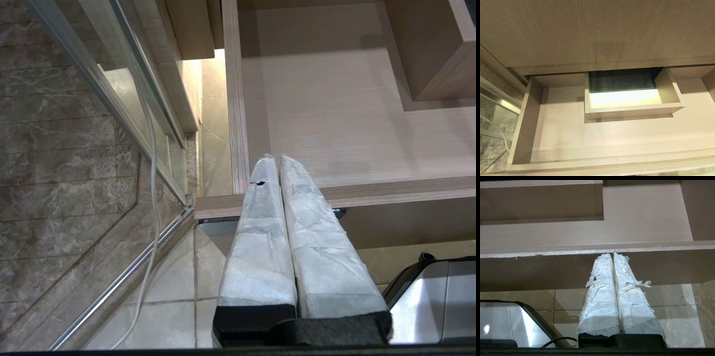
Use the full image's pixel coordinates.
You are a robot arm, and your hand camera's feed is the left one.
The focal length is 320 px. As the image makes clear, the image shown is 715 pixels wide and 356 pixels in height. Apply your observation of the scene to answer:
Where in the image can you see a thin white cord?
(154,164)

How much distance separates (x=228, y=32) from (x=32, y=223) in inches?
21.87

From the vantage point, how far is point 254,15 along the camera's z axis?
53.2cm

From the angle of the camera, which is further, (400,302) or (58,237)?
(58,237)

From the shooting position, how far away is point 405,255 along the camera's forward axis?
0.601 metres

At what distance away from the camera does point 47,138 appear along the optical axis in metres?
0.731

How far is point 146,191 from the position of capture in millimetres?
683

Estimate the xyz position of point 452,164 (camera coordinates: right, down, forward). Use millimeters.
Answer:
(293, -19, 428)

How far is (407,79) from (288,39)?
0.634ft

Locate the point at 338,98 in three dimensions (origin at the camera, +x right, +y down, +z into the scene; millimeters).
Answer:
(148, -119, 472)

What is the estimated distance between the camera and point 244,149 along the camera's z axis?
0.983ft

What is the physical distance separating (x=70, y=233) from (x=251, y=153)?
42.4cm

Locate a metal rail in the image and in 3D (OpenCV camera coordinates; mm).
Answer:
(113,107), at (-121, -68, 310)

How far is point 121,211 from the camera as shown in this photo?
0.655 m

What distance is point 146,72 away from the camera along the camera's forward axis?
46.2 cm

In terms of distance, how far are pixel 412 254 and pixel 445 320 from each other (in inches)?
9.16

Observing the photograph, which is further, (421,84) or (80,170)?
(80,170)

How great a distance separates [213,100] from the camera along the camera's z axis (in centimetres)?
79.3
